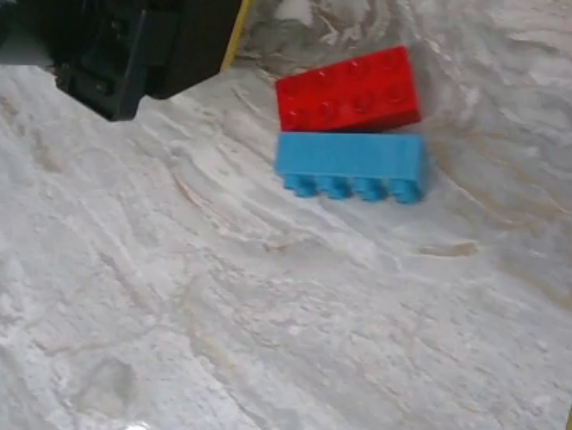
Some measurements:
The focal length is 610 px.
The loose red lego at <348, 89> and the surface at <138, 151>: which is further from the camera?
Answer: The surface at <138, 151>.
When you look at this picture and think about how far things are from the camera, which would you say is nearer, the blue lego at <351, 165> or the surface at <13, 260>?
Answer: The blue lego at <351, 165>.
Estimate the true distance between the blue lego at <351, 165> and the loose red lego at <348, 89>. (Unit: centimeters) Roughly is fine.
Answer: 4 cm.
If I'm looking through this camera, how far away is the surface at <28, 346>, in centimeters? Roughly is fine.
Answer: 33 cm.
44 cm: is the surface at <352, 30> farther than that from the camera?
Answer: No.
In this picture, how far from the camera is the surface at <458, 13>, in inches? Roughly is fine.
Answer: 11 in.
